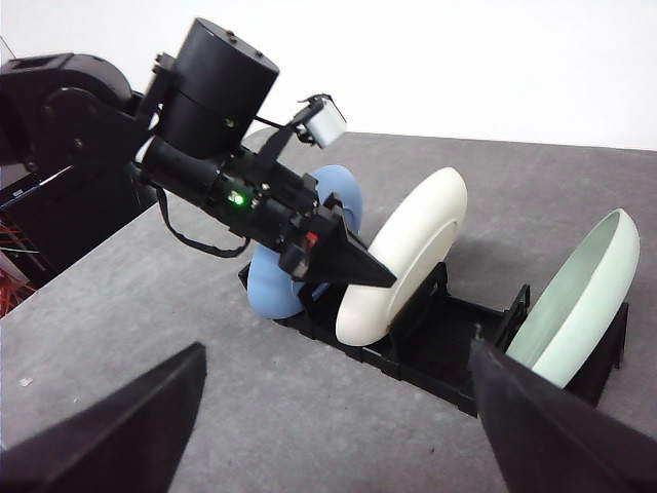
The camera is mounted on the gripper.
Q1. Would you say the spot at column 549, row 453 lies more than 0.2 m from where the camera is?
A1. No

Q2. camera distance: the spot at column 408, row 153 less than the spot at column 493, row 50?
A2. No

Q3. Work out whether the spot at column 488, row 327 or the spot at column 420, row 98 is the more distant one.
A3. The spot at column 420, row 98, it's more distant.

